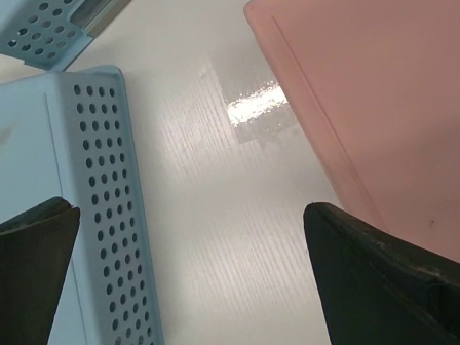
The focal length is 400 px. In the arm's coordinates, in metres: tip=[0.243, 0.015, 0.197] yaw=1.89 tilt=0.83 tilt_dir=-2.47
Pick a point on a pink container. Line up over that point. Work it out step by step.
Pink container: at (414, 67)
Spot straight below the gripper: (277, 157)
Offset right in the picture ≈ 0.087 m
Offset up in the picture ≈ 0.061 m
Picture right, in the arm's axes = (cos(yaw), sin(yaw)) = (cos(1.89), sin(1.89)) = (-0.314, 0.949)
Picture up, in the arm's axes = (-sin(yaw), cos(yaw)) = (-0.949, -0.314)
Move = offset right · picture right + offset up · picture up = 0.087 · (-0.314, 0.949) + 0.061 · (-0.949, -0.314) = (-0.085, 0.063) m
Target = tip + move = (0.243, 0.015) + (-0.085, 0.063) = (0.158, 0.078) m
Distance to move = √((-0.085)² + 0.063²) = 0.106 m
Lined up to begin with (within 0.02 m)? 0.106 ≥ 0.02, so no
